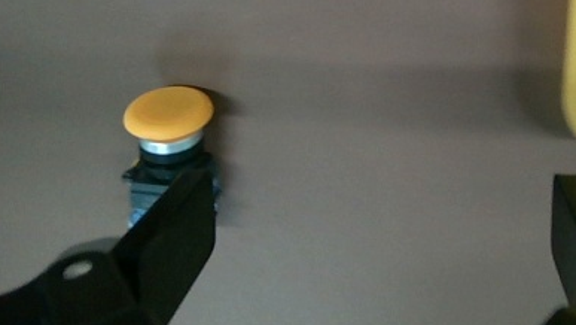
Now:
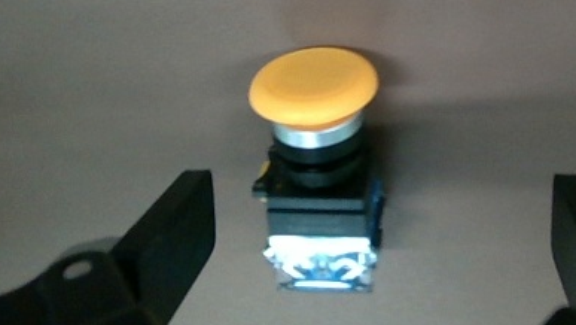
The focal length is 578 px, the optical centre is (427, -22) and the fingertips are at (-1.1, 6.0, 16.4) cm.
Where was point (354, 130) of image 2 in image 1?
[194, 143]
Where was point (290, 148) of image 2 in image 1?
[148, 153]
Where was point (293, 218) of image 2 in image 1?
[148, 198]
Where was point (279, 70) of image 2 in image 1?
[144, 103]
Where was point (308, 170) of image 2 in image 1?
[160, 168]
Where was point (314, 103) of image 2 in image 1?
[164, 126]
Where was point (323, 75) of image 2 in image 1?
[175, 107]
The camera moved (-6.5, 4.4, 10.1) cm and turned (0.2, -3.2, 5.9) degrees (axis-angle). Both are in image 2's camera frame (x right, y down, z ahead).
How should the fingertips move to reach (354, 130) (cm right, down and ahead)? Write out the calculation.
Match in image 1: (194, 143)
Lens distortion: small
Corrected for the turn = (194, 143) rotated by (-0.2, 3.2, -5.9) degrees = (248, 163)
Disparity in x = 248 − 354 = -106 px
Pixels from centre = 248 − 427 = -179 px
Depth = (focal length × move right − pixels from centre × move ahead) ÷ disparity = (578 × (-6.5) − (-179) × 10.1) ÷ (-106) = (-3757 − (-1807.9)) ÷ (-106) = -1949.1 ÷ (-106) = 18.4 cm
Right of the camera = (x − centre x) × depth ÷ focal length = (354 − 427) × 18.4 ÷ 578 = -2.3 cm
Down from the camera = (y − centre y) × depth ÷ focal length = (130 − (-22)) × 18.4 ÷ 578 = 4.8 cm
Offset = (right, down, depth) − fingertips = (-2.3, 4.8, 18.4) − (-1.1, 6.0, 16.4) = (-1.2, -1.2, 2.0) cm
If I closed now, would that point be between the fingertips? no
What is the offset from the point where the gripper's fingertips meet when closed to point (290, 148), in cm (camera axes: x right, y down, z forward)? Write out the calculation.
Match in image 1: (148, 153)
Lens distortion: small
Corrected for the turn = (148, 153) rotated by (-0.2, 3.2, -5.9) degrees = (205, 176)
Disparity in x = 205 − 290 = -85 px
Pixels from centre = 205 − 427 = -222 px
Depth = (focal length × move right − pixels from centre × move ahead) ÷ disparity = (578 × (-6.5) − (-222) × 10.1) ÷ (-85) = (-3757 − (-2242.2)) ÷ (-85) = -1514.8 ÷ (-85) = 17.8 cm
Right of the camera = (x − centre x) × depth ÷ focal length = (290 − 427) × 17.8 ÷ 578 = -4.2 cm
Down from the camera = (y − centre y) × depth ÷ focal length = (148 − (-22)) × 17.8 ÷ 578 = 5.2 cm
Offset = (right, down, depth) − fingertips = (-4.2, 5.2, 17.8) − (-1.1, 6.0, 16.4) = (-3.1, -0.8, 1.4) cm
If I closed now, would that point be between the fingertips? no
